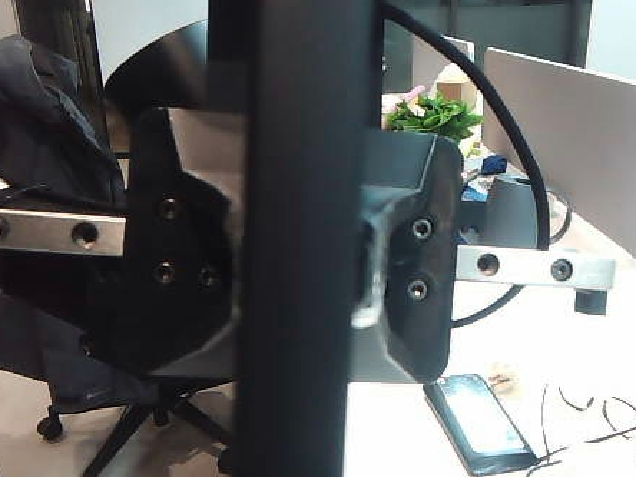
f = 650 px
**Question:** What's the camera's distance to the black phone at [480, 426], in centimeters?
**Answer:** 77.5 cm

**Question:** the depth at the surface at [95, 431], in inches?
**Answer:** 81.7 in

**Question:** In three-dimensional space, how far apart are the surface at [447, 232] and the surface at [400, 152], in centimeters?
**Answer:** 2.3 cm

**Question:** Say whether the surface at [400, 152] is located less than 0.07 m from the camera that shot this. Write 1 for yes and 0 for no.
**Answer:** 0

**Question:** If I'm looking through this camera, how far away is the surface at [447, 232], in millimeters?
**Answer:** 161 mm

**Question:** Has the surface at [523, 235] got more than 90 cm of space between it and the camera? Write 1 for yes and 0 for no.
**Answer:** 1

